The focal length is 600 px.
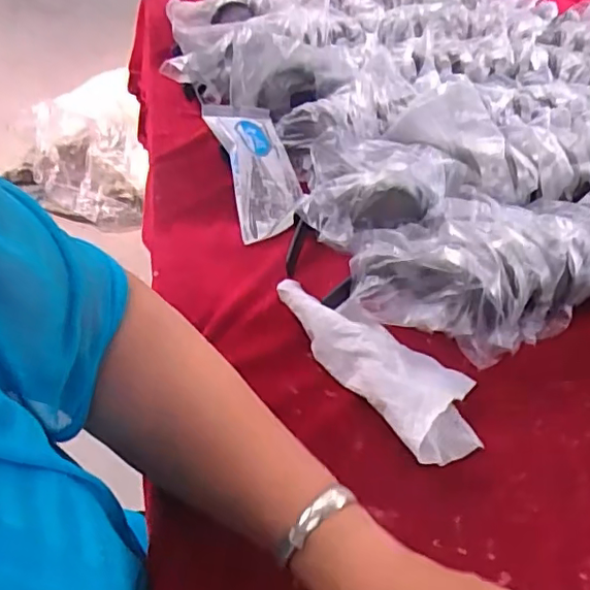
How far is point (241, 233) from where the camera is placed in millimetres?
556

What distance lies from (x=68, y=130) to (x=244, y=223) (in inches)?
59.51

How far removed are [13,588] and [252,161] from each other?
17.97 inches

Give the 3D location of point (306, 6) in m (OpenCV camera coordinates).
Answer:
(0.016, -0.388, 0.806)

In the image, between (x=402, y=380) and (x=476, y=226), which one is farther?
(x=476, y=226)

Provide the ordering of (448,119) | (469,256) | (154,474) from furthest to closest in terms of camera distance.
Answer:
(448,119), (469,256), (154,474)

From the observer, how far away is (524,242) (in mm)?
443

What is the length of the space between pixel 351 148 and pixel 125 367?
13.06 inches

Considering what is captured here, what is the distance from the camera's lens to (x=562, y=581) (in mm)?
345

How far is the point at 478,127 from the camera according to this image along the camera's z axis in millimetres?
589

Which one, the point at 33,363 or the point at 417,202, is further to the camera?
the point at 417,202

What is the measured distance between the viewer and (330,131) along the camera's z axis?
566 millimetres

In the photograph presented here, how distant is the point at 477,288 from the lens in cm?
43.2

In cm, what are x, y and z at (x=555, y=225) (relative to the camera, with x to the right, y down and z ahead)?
(20.0, -5.3, 45.9)

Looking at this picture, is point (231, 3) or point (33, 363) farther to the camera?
point (231, 3)

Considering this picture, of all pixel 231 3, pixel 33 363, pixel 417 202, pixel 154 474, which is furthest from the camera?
pixel 231 3

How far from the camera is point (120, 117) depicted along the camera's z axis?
1.720 m

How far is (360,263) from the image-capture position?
1.547ft

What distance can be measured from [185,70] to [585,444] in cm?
58.9

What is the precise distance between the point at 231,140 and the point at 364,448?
0.352 metres

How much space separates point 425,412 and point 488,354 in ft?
0.346

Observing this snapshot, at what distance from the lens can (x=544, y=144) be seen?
548 millimetres

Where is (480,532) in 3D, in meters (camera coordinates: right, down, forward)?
(0.111, 0.143, 0.360)
